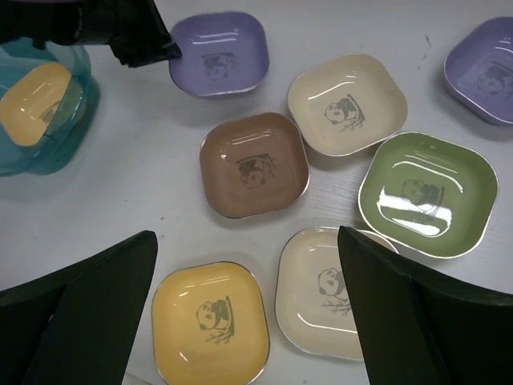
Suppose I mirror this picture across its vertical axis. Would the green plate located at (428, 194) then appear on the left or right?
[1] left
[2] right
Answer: 1
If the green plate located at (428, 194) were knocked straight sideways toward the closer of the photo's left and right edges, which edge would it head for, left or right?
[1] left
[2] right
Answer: 2
